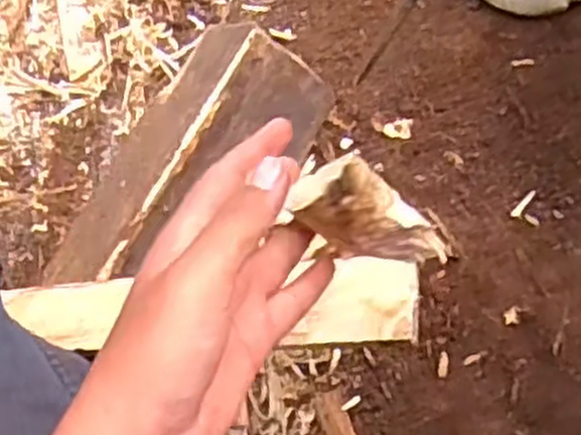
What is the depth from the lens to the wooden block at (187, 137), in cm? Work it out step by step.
Edges: (253, 22), (50, 285)
Actual size across the line of sight ≈ 23.9 cm
Size in pixels = √((253 - 50)² + (285 - 22)²) = 332 px
Focal length ≈ 810 px
Distance = focal length × actual size / size in pixels = 810 × 23.9 / 332 = 58.3 cm
